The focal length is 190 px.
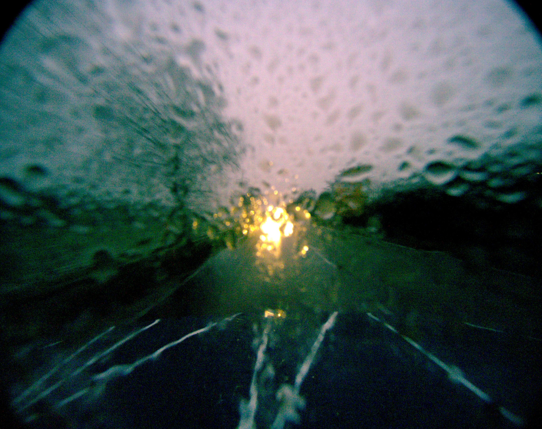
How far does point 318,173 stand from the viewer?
22.3m

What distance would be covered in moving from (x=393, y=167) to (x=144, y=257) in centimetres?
2471

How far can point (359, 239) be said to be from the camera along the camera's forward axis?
11539 mm

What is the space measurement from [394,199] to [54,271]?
96.5ft

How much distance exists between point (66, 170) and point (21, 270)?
10333 millimetres

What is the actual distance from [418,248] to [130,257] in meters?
18.6

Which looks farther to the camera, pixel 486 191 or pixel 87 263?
pixel 87 263

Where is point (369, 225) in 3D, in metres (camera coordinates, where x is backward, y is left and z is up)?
(-23.59, -12.05, -1.06)

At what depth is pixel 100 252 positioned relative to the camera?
62.8 feet

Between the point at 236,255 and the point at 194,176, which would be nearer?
the point at 236,255

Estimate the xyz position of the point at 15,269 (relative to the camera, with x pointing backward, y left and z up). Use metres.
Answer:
(-13.11, 17.68, -3.66)

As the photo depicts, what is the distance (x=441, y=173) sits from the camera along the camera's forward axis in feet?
47.4

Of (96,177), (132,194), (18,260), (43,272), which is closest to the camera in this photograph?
(132,194)

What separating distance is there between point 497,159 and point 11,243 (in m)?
54.1

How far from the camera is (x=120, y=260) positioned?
1564 centimetres

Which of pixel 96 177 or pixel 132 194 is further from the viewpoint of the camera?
pixel 96 177

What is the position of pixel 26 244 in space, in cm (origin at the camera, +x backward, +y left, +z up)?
(-2737, 3526, -399)

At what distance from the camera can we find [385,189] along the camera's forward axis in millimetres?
20571

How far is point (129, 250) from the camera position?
19675mm

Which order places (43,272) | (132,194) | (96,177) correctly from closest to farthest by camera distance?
(132,194)
(96,177)
(43,272)

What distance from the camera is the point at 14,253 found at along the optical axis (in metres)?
19.8

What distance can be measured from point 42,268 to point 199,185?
41.2 feet

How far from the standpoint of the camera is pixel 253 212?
58710 millimetres
